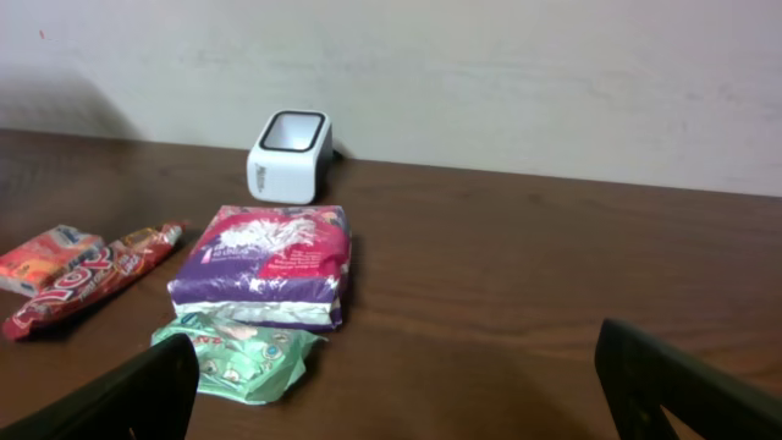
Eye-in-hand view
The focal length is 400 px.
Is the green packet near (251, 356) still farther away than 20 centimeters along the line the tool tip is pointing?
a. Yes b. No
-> b
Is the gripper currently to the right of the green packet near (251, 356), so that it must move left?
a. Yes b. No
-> a
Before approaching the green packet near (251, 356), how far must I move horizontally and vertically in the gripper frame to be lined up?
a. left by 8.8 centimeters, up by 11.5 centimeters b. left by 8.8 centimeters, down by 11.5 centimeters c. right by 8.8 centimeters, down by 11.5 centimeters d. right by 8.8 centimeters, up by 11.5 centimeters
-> b
